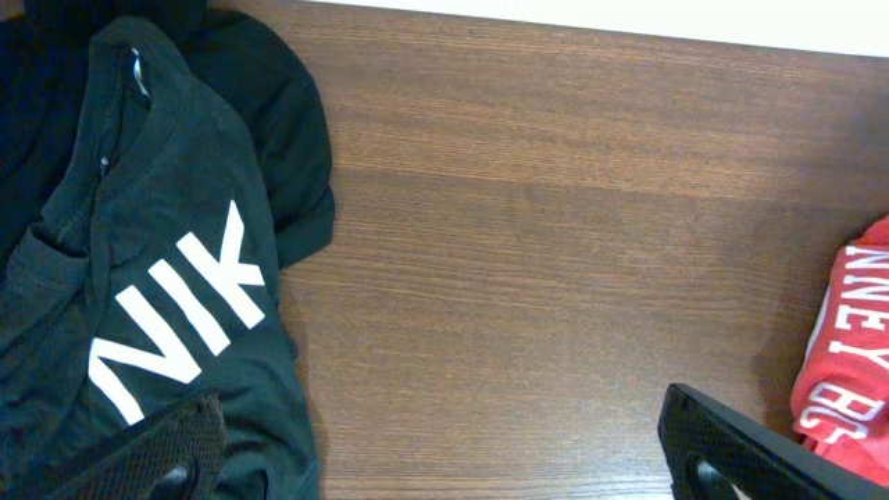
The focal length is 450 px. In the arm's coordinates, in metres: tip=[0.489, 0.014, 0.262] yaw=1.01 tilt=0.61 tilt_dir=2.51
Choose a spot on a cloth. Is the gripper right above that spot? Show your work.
Cloth: at (841, 389)
Spot straight below the gripper: (425, 344)
Gap right in the image ≈ 0.300 m
Gap up in the image ≈ -0.028 m
Image right, in the arm's axes = (cos(yaw), sin(yaw)) = (cos(1.01), sin(1.01)) = (0.532, 0.847)
Image up, in the arm's axes = (-sin(yaw), cos(yaw)) = (-0.847, 0.532)
Move = gap right × image right + gap up × image up = 0.300 × (0.532, 0.847) + (-0.028) × (-0.847, 0.532) = (0.183, 0.239) m
Goal = tip + move = (0.489, 0.014) + (0.183, 0.239) = (0.672, 0.253) m
Length of the move = √(0.183² + 0.239²) = 0.301 m
Lined up (within 0.02 m)? 0.301 ≥ 0.02, so no
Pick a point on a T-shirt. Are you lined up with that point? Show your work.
T-shirt: at (140, 317)
Spot straight below the gripper: (425, 344)
Gap right in the image ≈ -0.212 m
Gap up in the image ≈ 0.018 m
Image right, in the arm's axes = (cos(yaw), sin(yaw)) = (cos(1.01), sin(1.01)) = (0.532, 0.847)
Image up, in the arm's axes = (-sin(yaw), cos(yaw)) = (-0.847, 0.532)
Move = gap right × image right + gap up × image up = -0.212 × (0.532, 0.847) + 0.018 × (-0.847, 0.532) = (-0.128, -0.170) m
Goal = tip + move = (0.489, 0.014) + (-0.128, -0.170) = (0.361, -0.156) m
Length of the move = √((-0.128)² + (-0.170)²) = 0.213 m
Lined up (within 0.02 m)? 0.213 ≥ 0.02, so no
